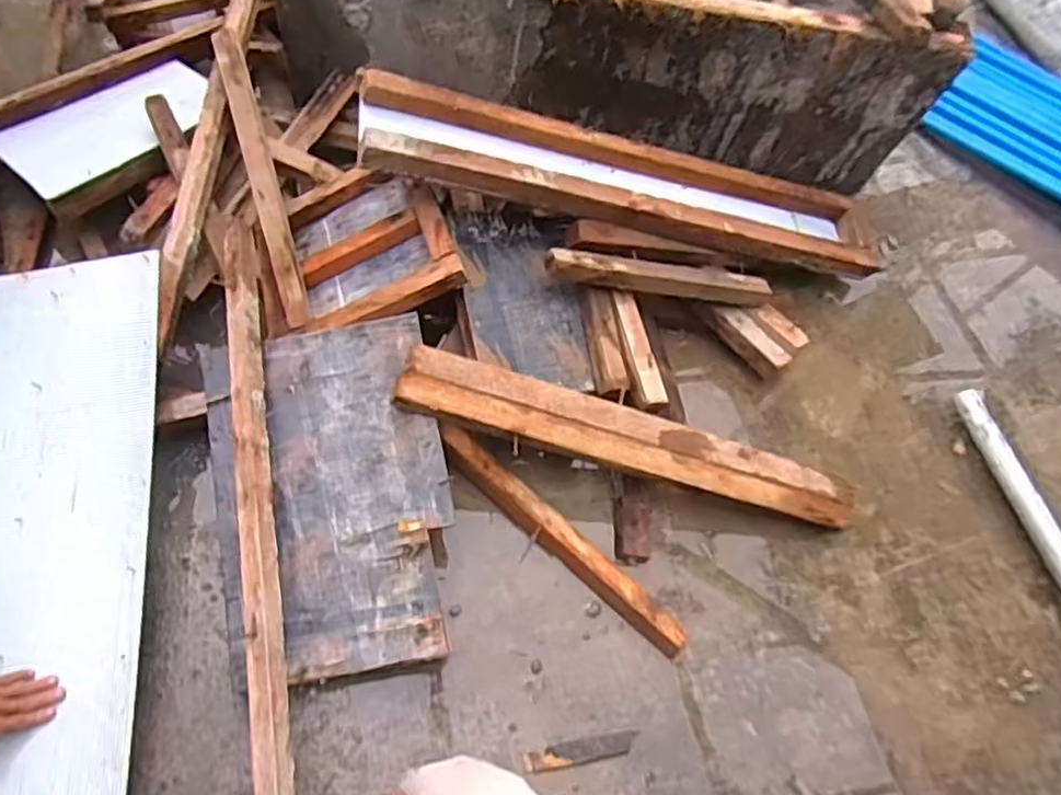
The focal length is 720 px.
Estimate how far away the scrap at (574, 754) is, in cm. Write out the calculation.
Opposite edges: (524, 763), (635, 740)
True size ≈ 18.8 cm
Apparent size = √((635 − 524)² + (763 − 740)²) = 113 px
Distance = focal length × true size / apparent size = 720 × 18.8 / 113 = 119.8 cm
